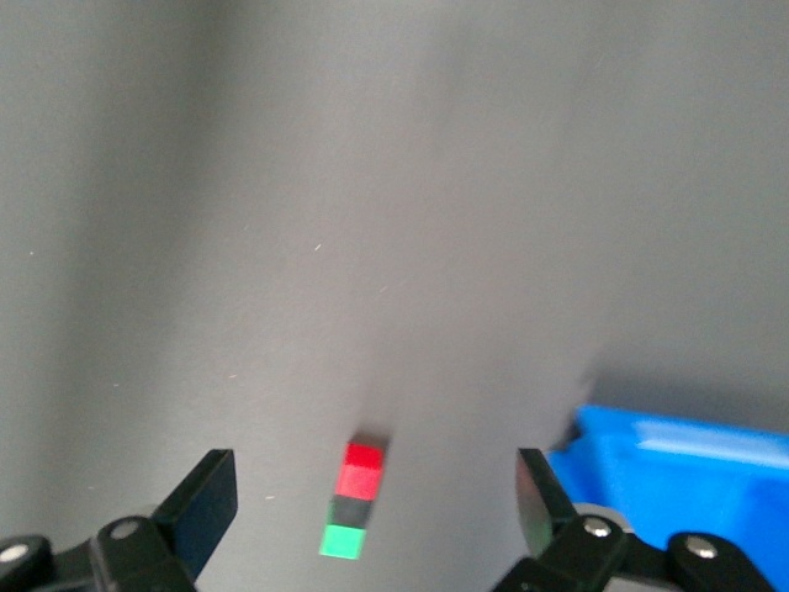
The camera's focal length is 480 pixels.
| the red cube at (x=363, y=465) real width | 4cm |
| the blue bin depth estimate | 50cm |
